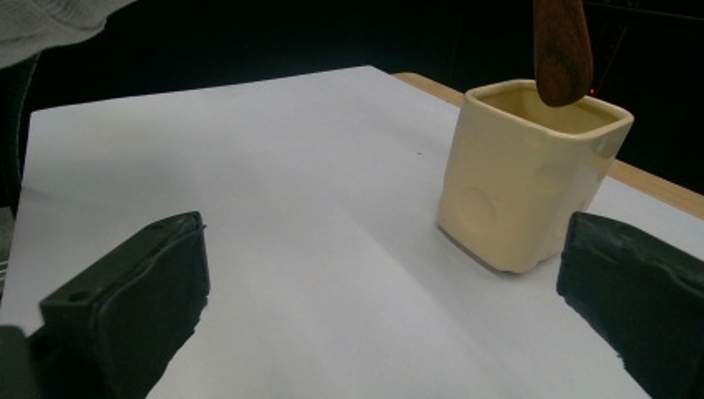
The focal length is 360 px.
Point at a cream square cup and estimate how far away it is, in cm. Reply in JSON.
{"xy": [533, 152], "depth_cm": 19.5}
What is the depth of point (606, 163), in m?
0.221
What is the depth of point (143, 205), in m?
0.296
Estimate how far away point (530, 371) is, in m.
0.194
